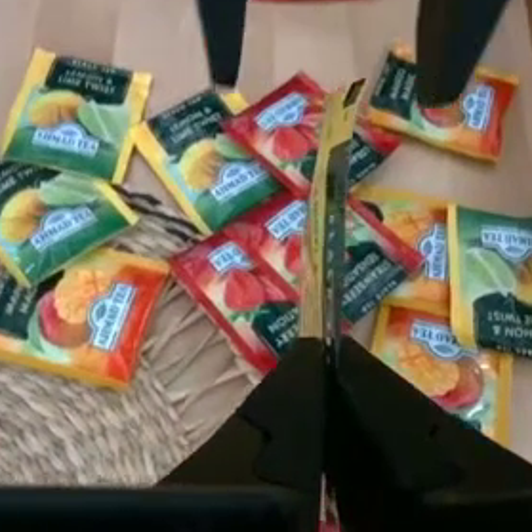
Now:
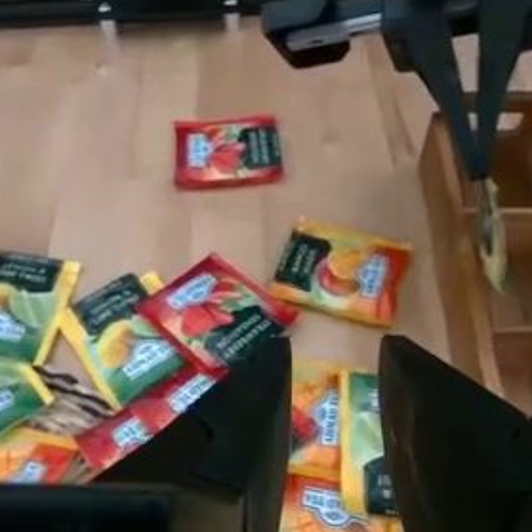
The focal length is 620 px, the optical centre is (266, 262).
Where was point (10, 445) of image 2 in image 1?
[95, 265]
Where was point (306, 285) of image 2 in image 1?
[405, 112]
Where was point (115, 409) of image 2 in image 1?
[205, 233]
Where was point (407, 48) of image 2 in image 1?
out of view
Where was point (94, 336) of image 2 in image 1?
[174, 156]
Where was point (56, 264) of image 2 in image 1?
[124, 74]
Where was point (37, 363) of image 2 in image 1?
[115, 180]
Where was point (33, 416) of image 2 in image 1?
[116, 237]
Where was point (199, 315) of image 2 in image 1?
[291, 138]
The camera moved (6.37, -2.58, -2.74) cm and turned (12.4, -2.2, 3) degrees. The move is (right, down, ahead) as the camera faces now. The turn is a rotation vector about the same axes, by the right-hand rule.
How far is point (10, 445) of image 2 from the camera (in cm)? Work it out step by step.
In image 1: (95, 265)
Lens distortion: small
With the camera's turn undone = (95, 265) rotated by (-12.4, 2.2, -3) degrees = (120, 409)
Disparity in x = 120 − 10 = 110 px
Pixels from centre = 120 − 266 = -146 px
Depth = (focal length × move right − pixels from centre × move ahead) / disparity = (620 × 6.37 − (-146) × (-2.74)) / 110 = (3949.4 − 400.04) / 110 = 3549.36 / 110 = 32.3 cm
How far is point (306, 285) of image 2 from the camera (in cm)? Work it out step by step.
In image 1: (405, 112)
Lens distortion: small
With the camera's turn undone = (405, 112) rotated by (-12.4, 2.2, -3) degrees = (421, 241)
Disparity in x = 421 − 306 = 115 px
Pixels from centre = 421 − 266 = 155 px
Depth = (focal length × move right − pixels from centre × move ahead) / disparity = (620 × 6.37 − 155 × (-2.74)) / 115 = (3949.4 − (-424.7)) / 115 = 4374.1 / 115 = 38.0 cm
